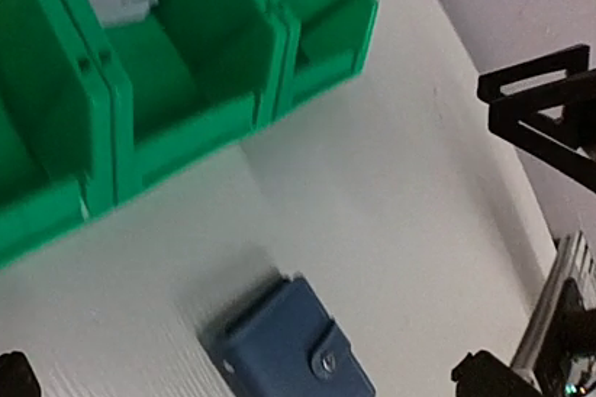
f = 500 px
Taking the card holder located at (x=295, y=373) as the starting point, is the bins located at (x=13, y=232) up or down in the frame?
Up.
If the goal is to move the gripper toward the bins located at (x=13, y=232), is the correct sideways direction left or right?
Left.
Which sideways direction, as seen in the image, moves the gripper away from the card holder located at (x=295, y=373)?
Left.
